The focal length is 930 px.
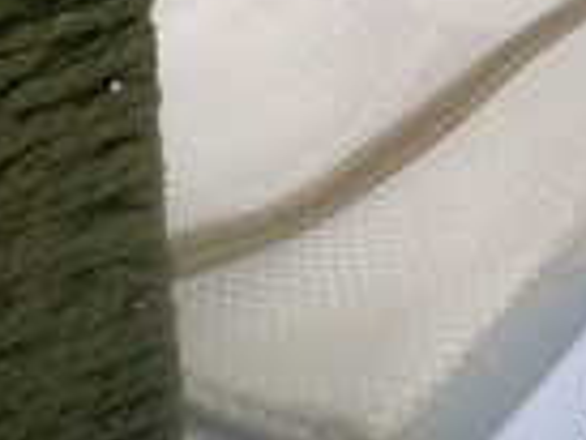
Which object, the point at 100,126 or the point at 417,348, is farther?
the point at 417,348

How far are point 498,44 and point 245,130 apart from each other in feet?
0.32

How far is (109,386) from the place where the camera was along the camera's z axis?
14.8 centimetres

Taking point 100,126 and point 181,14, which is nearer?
point 100,126

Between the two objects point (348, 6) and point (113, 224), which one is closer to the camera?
point (113, 224)

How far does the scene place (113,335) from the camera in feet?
0.47

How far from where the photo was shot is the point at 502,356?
21.2cm

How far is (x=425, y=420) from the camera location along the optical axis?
197 millimetres

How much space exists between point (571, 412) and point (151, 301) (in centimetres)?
10.1

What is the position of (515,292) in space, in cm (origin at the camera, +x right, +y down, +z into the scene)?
(5.0, 1.7, 22.5)

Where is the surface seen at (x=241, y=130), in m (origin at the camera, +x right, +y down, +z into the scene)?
(-0.016, -0.027, 0.277)

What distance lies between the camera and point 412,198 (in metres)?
0.25

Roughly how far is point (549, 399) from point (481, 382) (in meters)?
0.01

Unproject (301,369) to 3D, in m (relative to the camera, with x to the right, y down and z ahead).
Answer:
(0.001, 0.032, 0.203)

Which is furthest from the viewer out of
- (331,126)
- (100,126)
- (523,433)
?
(331,126)

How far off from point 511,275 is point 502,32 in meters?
0.12

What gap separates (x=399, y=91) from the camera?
294 millimetres

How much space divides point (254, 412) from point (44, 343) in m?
0.07

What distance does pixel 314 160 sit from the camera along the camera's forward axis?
0.26m

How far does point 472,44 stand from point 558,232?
0.10 m

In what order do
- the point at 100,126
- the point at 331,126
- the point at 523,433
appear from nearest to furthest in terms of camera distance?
the point at 100,126 < the point at 523,433 < the point at 331,126

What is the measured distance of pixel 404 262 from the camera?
0.23 metres

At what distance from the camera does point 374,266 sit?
0.23 metres
